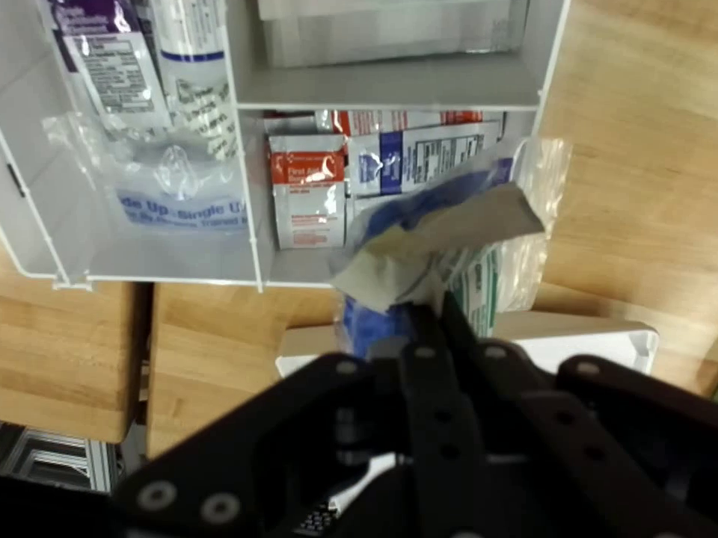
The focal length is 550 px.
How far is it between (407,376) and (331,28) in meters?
0.141

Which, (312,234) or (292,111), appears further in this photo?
(312,234)

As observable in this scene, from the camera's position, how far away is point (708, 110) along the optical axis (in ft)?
0.782

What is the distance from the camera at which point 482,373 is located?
12.1 centimetres

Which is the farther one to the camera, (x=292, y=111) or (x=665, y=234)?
(x=665, y=234)

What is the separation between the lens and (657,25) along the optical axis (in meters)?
0.216

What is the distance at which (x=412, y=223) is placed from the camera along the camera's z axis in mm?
159

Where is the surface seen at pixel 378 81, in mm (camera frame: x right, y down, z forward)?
(7, -69, 202)

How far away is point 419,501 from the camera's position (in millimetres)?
75

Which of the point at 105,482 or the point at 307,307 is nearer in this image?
the point at 307,307

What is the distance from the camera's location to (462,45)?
211 mm

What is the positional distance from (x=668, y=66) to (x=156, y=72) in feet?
0.675

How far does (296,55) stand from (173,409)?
0.966 ft

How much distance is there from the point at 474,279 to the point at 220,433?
8.6 cm

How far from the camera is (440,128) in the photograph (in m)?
0.228

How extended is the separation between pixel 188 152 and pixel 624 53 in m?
0.186

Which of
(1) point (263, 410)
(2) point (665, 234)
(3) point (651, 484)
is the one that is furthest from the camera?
(2) point (665, 234)

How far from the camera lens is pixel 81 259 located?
24.8 centimetres

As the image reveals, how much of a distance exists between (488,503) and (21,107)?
219mm

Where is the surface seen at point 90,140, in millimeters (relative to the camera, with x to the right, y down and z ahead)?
(-120, -58, 239)

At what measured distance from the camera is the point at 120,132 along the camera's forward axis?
239 mm

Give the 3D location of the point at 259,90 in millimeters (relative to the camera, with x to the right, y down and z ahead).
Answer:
(-36, -65, 198)

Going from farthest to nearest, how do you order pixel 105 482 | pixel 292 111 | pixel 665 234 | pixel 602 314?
pixel 105 482
pixel 602 314
pixel 665 234
pixel 292 111
